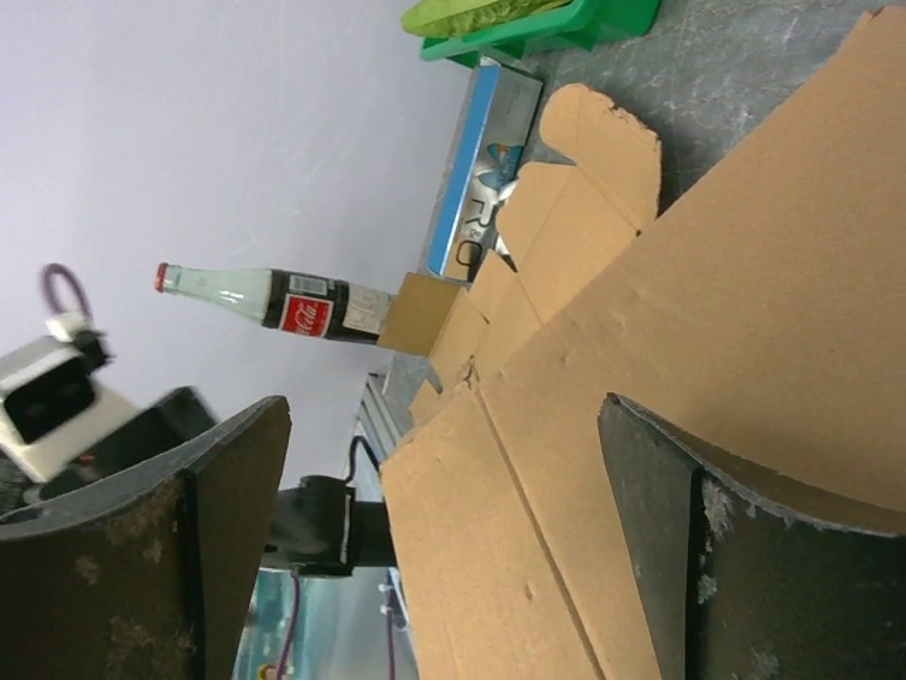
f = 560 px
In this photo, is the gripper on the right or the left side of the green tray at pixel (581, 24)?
left
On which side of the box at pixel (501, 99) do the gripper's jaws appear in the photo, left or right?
left
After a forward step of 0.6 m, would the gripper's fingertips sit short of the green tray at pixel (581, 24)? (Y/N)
N.
